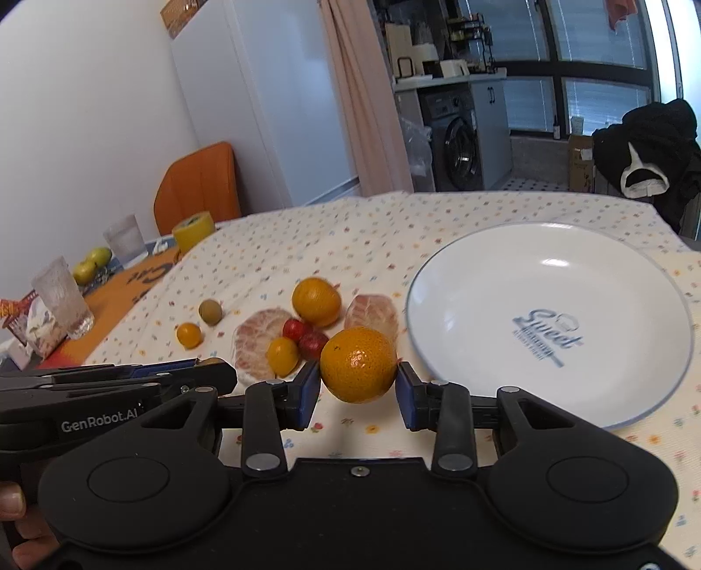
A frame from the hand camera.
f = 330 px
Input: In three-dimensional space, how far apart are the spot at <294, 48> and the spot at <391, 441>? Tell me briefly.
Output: About 114.6 cm apart.
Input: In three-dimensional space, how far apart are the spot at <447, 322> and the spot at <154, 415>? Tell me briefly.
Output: About 19.4 cm apart.
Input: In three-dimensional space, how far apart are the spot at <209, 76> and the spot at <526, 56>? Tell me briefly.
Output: About 232.9 cm apart.
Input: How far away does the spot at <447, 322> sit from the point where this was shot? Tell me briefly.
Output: Roughly 22.4 cm from the viewpoint.
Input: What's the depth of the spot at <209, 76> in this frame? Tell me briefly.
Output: 89.2 cm or so.
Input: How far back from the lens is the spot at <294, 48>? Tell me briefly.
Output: I'd estimate 85.4 cm.
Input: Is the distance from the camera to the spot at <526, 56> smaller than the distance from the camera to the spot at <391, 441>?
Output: nope
